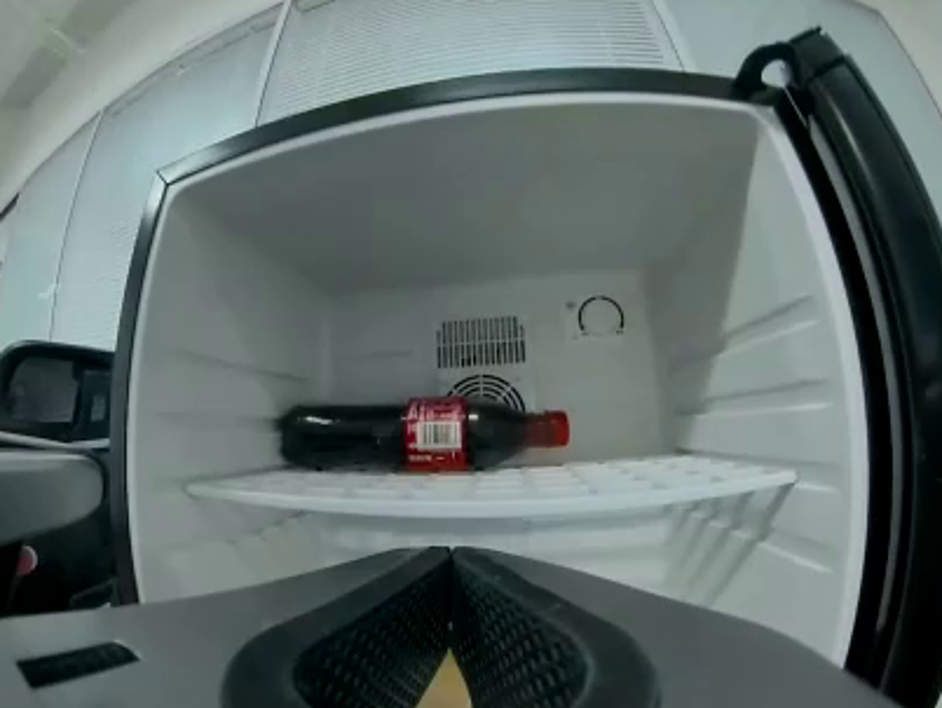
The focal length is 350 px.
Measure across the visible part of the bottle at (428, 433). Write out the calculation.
Real size ≈ 24.0 cm
Opposite edges: (282, 433), (568, 433)
Size in the image = 568 - 282 = 286 px
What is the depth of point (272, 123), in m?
0.175
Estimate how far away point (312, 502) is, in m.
0.180
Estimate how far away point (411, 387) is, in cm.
35.7
